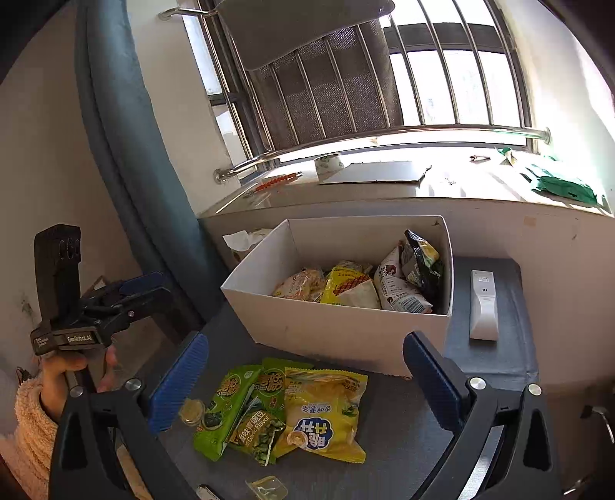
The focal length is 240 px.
<question>Find a white remote and give the pixel. If it isn't there, say "None".</question>
<answer>[483, 304]</answer>
<question>From where the camera sits, does pixel [355, 449] lie nearer than the grey tabletop seen at [404, 419]? If it isn't there, say "None".</question>
<answer>yes</answer>
<question>Do you see a white cardboard box anywhere?</question>
<answer>yes</answer>
